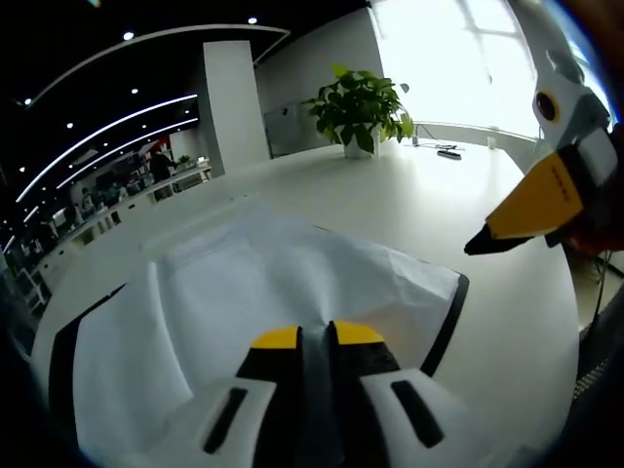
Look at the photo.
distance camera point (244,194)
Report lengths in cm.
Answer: 48.2
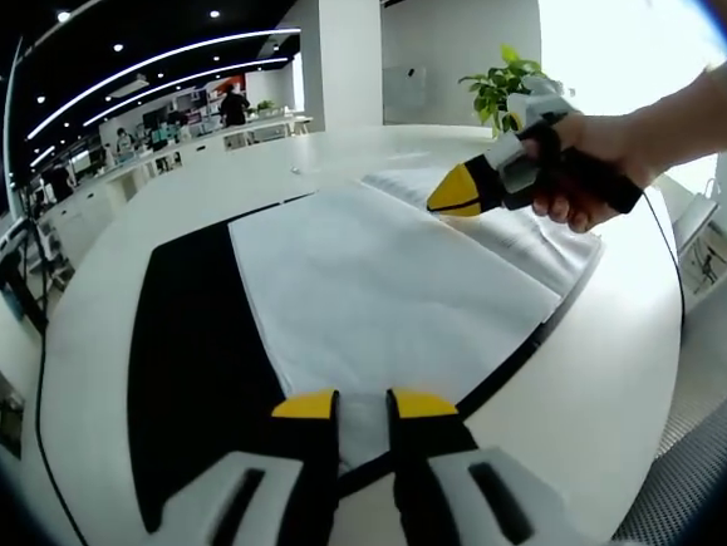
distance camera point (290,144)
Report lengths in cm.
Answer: 73.3
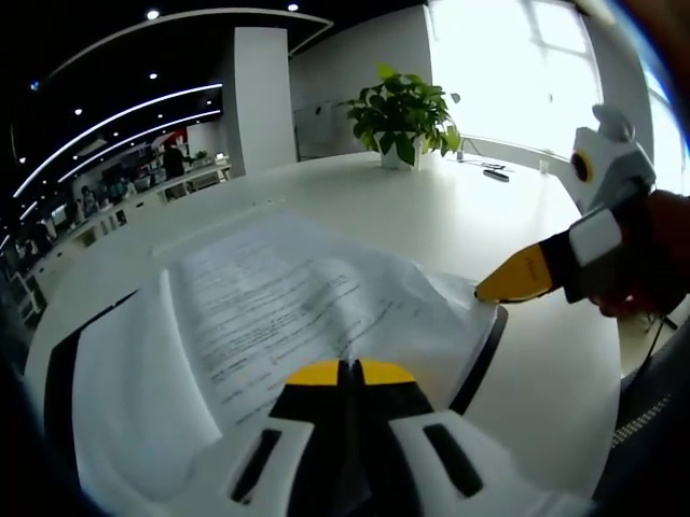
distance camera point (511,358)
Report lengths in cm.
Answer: 11.3
